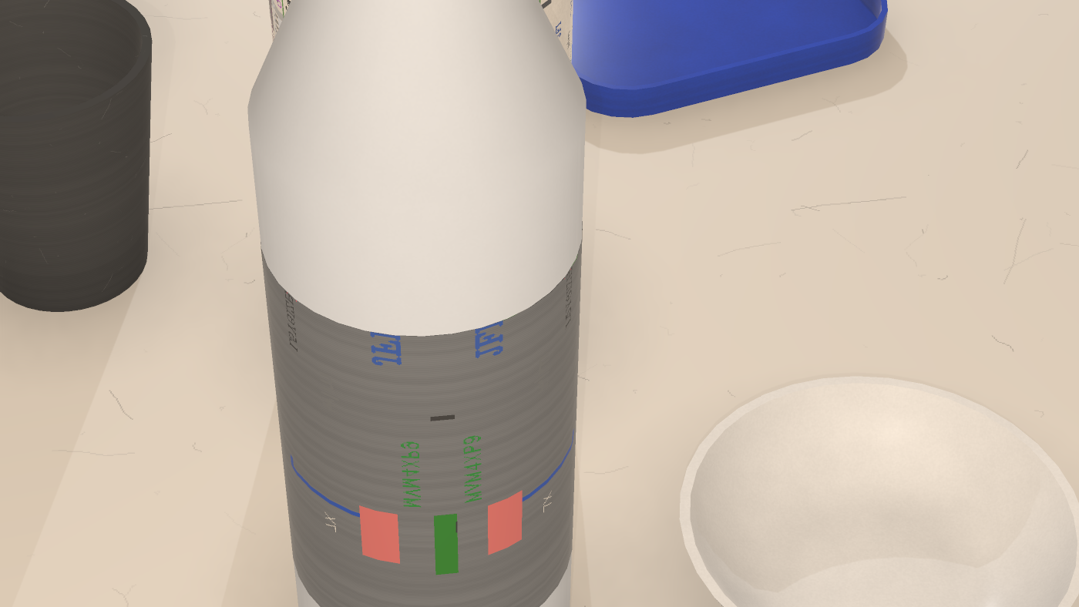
How far does the camera sit from pixel (875, 471)? Reply in plain English.
63.6 centimetres from the camera.
Pixel (799, 100) is less than 120 centimetres from camera, true?
Yes
For this image, is pixel (75, 303) less than 50 centimetres away from the camera?
No
Range to pixel (1063, 606)? Reply in plain English.
Maybe 57.3 centimetres.
What's the range from the camera to pixel (698, 431)? Reply in plain English.
65.6 centimetres, roughly.
how far is it pixel (75, 303) to pixel (875, 471)
Reply in plain English.
About 26.6 centimetres apart.
